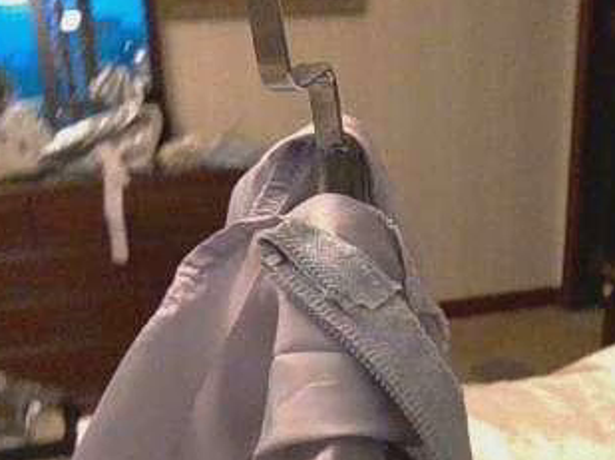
| the spot at (456, 54) vs the spot at (40, 389) closest | spot at (40, 389) |
| the spot at (128, 303) vs the spot at (476, 106) closest | spot at (128, 303) |
| the spot at (424, 210) vs the spot at (94, 269) closest | spot at (94, 269) |
| range to the spot at (166, 96) (feet) | 11 |
